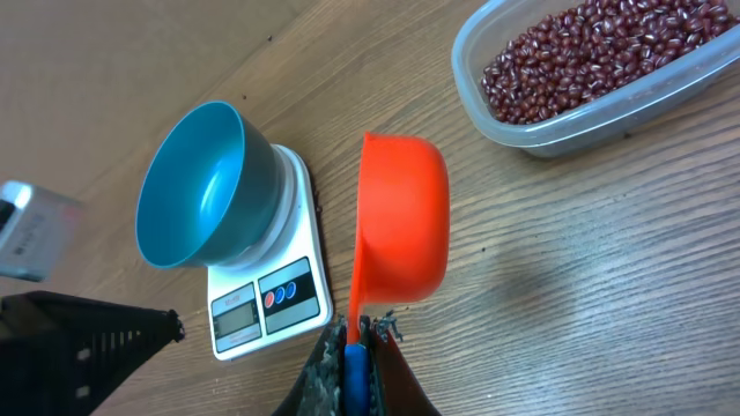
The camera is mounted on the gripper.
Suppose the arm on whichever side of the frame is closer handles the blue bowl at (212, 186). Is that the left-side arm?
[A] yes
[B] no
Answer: A
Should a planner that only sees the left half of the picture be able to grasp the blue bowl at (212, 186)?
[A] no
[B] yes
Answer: B
